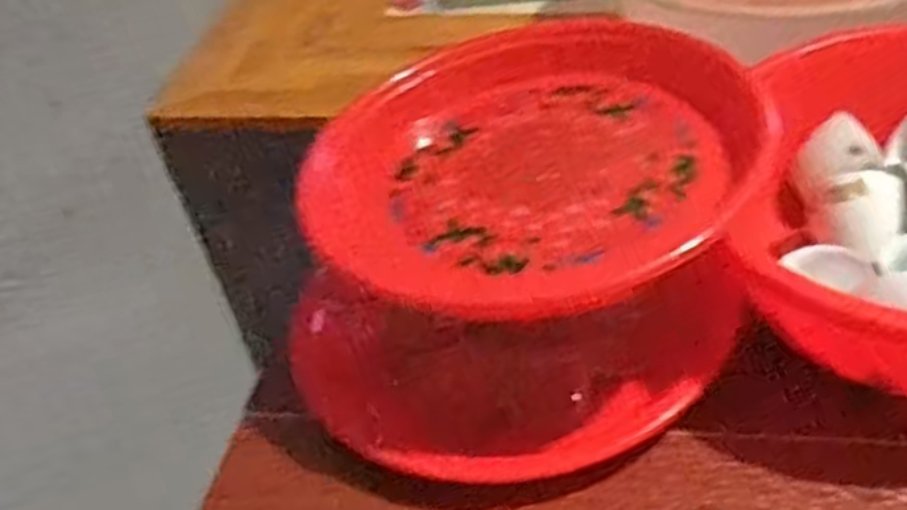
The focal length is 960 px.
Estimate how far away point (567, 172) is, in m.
0.541
